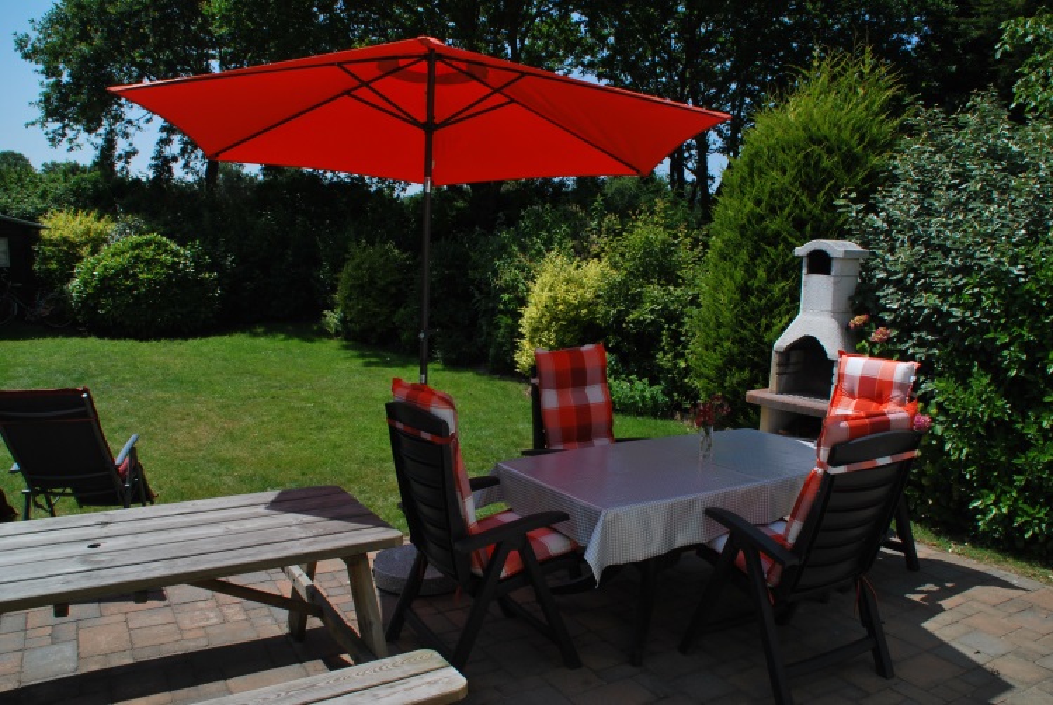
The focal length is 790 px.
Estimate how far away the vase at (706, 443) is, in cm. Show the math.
Opposite edges: (706, 424), (706, 462)
Physical size ≈ 18.6 cm
Size in pixels = 462 - 424 = 38 px
Depth = focal length × physical size / size in pixels = 790 × 18.6 / 38 = 386.7 cm
